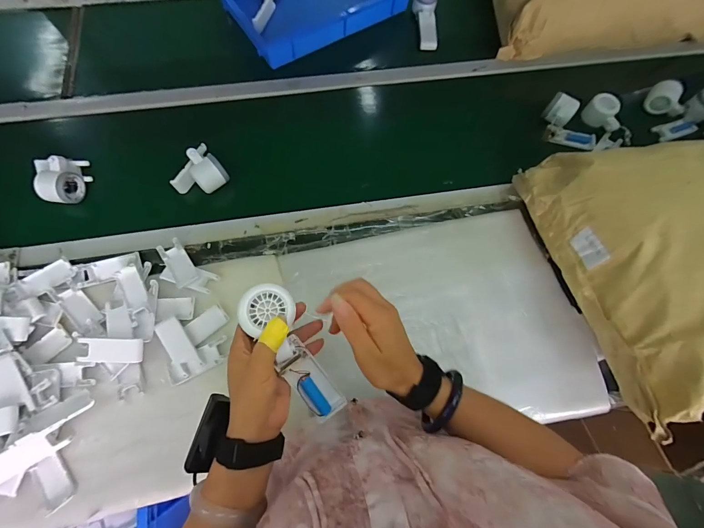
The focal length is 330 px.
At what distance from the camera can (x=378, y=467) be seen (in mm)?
289

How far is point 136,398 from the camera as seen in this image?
0.53 metres

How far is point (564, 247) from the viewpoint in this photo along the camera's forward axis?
0.56m

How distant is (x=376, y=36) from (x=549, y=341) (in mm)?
900

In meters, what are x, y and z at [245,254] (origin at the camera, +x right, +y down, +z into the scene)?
(-0.200, -0.018, 0.625)

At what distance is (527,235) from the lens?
65.6 centimetres

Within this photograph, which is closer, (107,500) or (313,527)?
(313,527)

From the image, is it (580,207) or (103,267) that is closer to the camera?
(580,207)

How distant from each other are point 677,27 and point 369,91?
722 millimetres

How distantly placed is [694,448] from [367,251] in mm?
859

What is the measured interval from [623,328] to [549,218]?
0.21 m

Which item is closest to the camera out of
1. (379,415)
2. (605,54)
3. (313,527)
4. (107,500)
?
(313,527)

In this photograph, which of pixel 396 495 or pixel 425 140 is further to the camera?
pixel 425 140

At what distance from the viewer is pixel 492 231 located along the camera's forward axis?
0.66 meters

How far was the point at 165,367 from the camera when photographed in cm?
54.3

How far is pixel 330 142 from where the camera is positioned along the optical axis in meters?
0.83

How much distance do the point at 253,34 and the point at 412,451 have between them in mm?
895

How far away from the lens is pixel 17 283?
0.56 meters

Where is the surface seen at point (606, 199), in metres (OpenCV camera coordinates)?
(0.394, -0.099, 0.516)

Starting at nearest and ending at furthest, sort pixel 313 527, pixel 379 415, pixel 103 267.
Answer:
pixel 313 527
pixel 379 415
pixel 103 267

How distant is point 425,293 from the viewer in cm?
60.8

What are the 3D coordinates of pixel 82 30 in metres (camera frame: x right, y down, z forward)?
(-0.654, -0.566, 0.812)

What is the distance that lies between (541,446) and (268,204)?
29.17 inches
